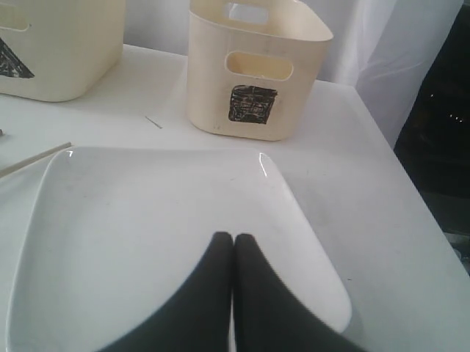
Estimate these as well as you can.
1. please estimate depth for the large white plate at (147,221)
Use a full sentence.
The camera sees the large white plate at (147,221) at a depth of 13.6 inches.
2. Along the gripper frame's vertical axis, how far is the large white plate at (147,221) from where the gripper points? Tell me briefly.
Go 4.1 inches down.
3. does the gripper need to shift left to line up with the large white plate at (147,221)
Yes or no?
yes
